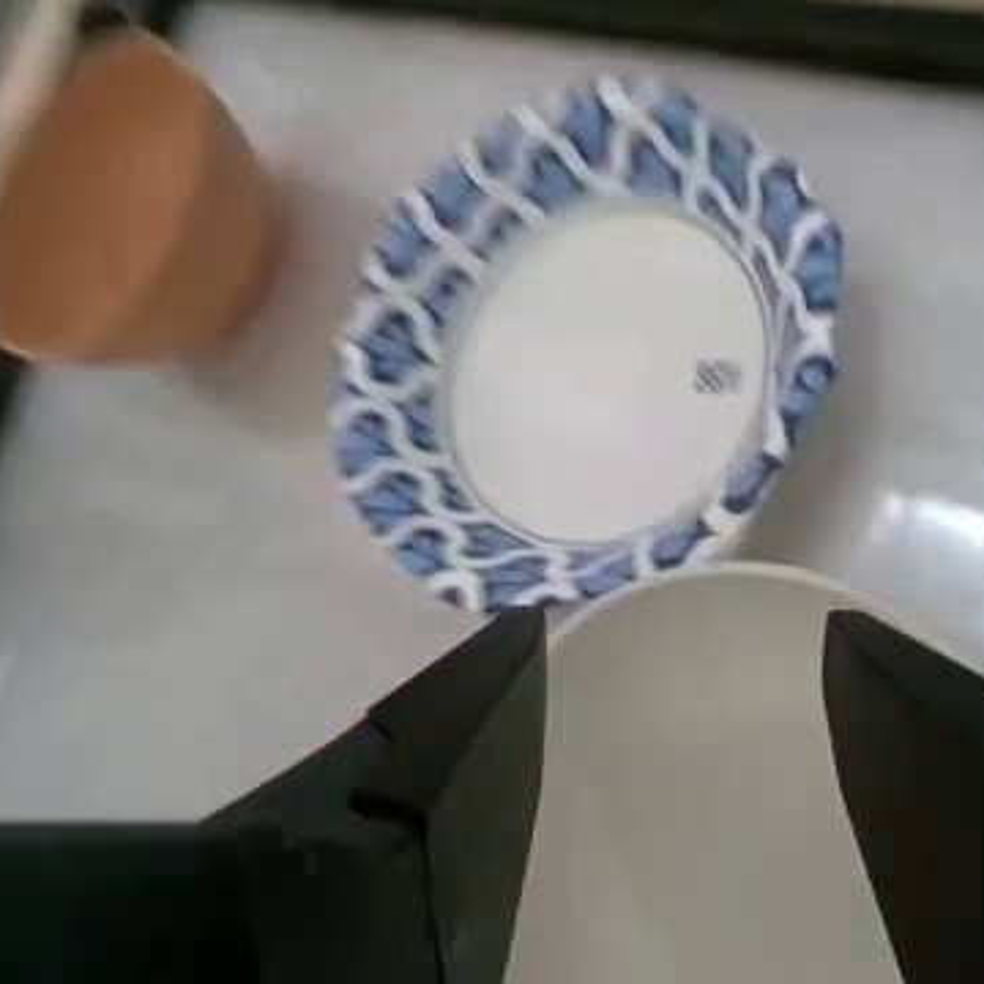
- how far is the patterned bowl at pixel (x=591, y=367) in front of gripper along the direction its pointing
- That'd be 24.0 cm.
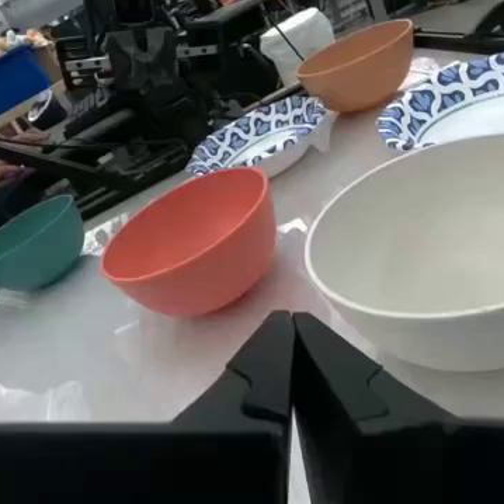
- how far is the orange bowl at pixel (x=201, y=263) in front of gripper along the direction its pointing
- That'd be 18.3 cm.
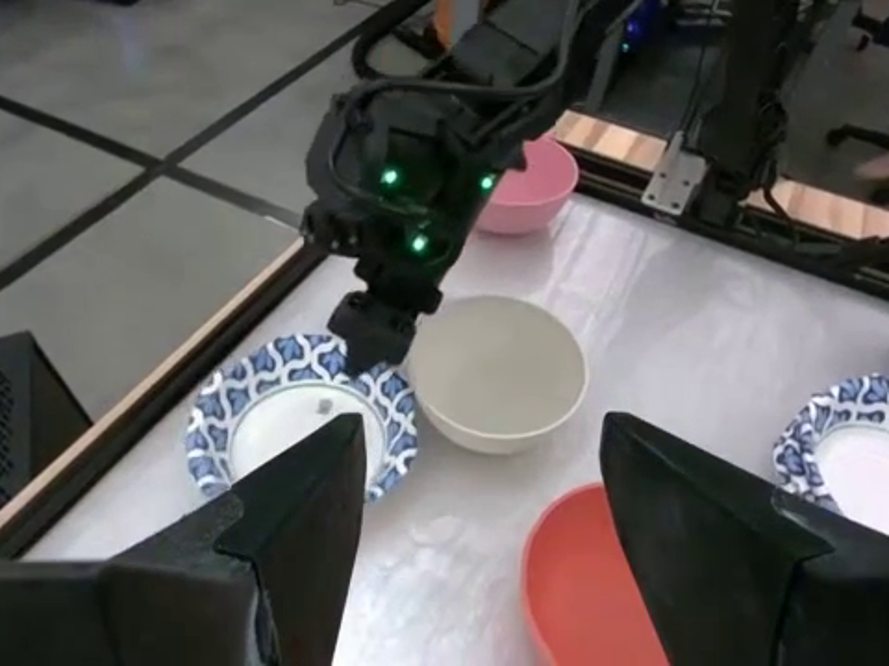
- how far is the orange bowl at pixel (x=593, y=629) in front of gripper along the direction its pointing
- That'd be 23.4 cm.
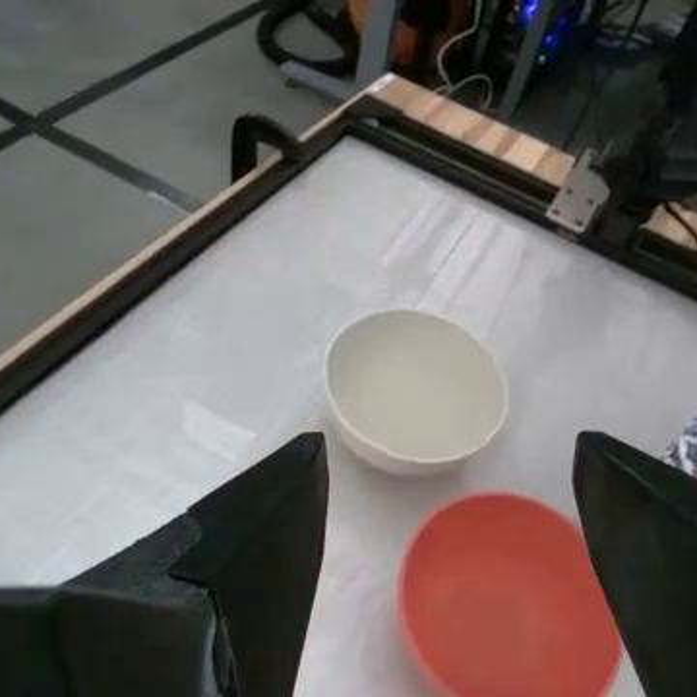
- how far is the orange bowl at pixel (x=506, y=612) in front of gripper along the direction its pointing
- That'd be 27.2 cm.
